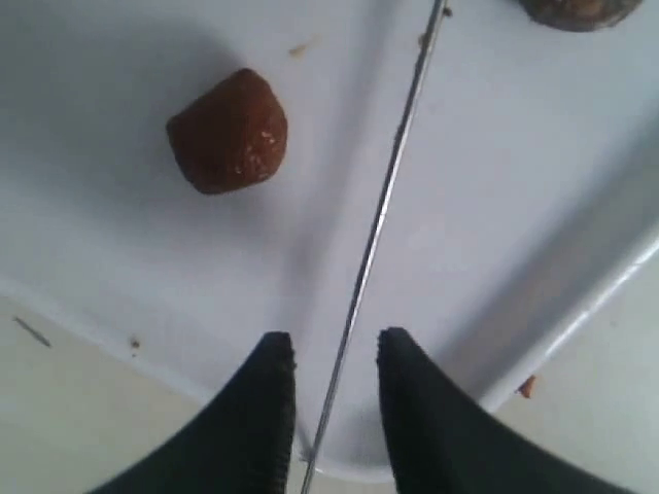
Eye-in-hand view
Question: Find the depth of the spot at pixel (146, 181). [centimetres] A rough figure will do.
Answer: 13

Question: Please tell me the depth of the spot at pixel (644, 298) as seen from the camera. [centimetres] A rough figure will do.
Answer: 14

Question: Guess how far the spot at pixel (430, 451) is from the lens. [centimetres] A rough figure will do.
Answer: 7

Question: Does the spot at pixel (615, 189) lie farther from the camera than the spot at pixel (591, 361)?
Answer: No.

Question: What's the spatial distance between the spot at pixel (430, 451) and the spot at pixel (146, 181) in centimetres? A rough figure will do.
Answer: 10

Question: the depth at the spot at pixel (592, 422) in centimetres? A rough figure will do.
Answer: 15

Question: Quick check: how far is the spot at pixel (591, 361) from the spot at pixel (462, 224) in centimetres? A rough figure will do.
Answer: 6

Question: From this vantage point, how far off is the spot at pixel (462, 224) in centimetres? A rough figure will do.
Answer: 13

